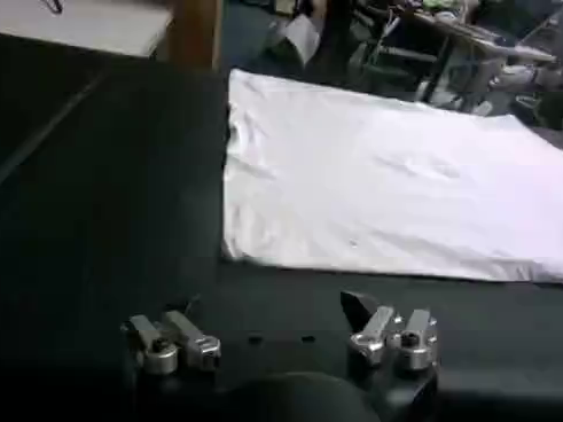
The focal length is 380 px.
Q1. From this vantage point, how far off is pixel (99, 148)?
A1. 45.5 centimeters.

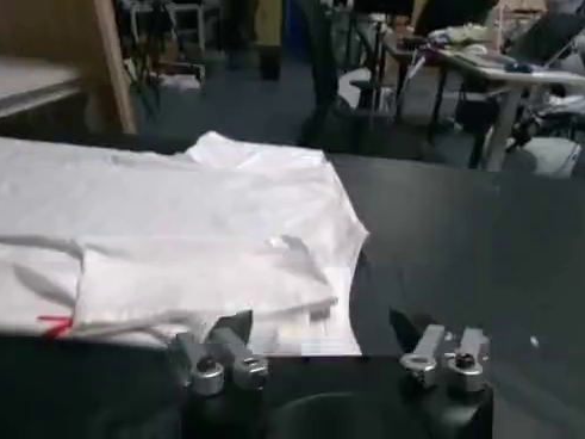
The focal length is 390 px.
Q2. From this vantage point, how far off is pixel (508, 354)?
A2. 26.1 centimeters.

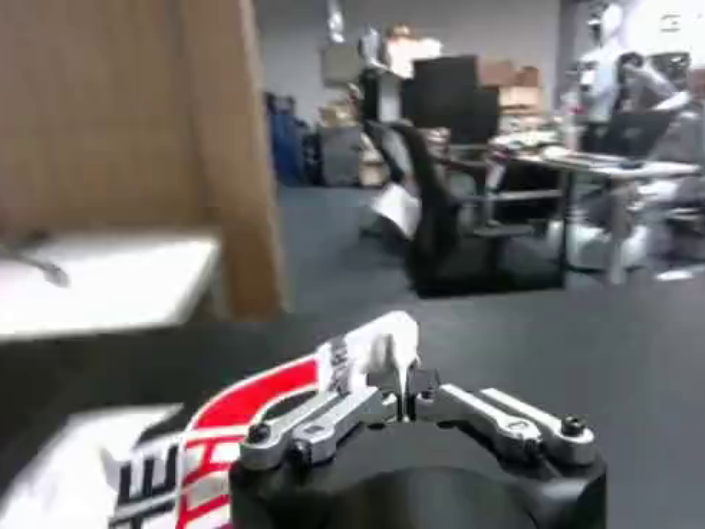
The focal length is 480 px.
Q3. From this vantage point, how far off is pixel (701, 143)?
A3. 180.1 centimeters.

